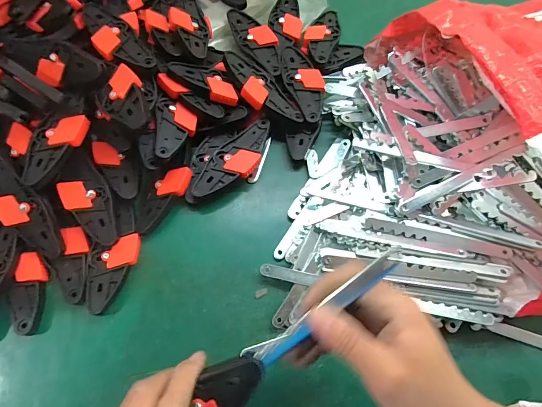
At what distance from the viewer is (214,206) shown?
15.87 inches

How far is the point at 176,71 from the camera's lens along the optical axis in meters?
0.396

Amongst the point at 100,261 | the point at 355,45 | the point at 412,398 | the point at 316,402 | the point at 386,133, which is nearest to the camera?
the point at 412,398

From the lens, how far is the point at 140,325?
347 millimetres

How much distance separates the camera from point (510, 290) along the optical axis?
0.363 metres

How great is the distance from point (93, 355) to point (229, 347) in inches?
5.16

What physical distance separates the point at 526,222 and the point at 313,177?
0.225 meters

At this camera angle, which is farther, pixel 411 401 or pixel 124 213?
pixel 124 213

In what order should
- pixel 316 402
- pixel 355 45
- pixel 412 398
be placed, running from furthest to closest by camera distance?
pixel 355 45, pixel 316 402, pixel 412 398

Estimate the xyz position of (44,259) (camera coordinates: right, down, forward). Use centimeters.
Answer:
(-23.5, 5.8, 36.0)

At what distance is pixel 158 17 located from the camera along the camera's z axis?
0.430 m

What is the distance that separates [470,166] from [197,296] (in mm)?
315

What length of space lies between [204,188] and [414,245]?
0.760 feet

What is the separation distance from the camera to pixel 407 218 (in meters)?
0.378

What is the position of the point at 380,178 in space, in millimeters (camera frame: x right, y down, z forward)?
(126, -29, 401)

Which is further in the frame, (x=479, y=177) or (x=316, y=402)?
(x=479, y=177)

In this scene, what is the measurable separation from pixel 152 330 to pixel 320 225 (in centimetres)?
20.2

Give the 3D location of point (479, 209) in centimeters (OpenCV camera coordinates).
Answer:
(21.8, 0.6, 36.8)

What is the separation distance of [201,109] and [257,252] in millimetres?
179

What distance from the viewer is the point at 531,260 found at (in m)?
0.367

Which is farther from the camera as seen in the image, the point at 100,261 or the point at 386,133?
the point at 386,133

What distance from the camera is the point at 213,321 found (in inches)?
13.91

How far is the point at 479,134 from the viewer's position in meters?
0.387
